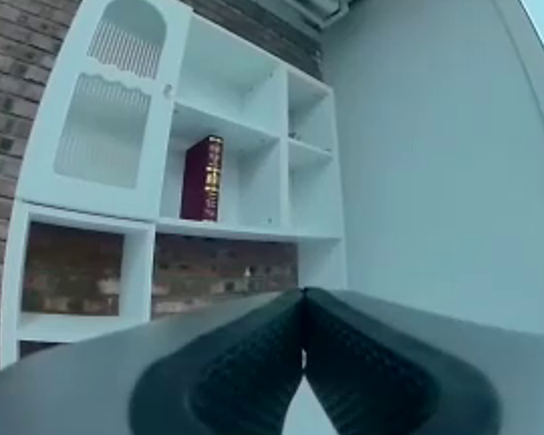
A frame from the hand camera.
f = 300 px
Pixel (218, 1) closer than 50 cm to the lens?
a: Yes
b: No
b
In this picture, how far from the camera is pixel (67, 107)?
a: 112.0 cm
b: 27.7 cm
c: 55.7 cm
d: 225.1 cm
c
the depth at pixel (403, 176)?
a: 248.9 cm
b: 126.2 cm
b
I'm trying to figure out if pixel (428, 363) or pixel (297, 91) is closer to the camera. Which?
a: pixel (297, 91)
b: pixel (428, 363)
b
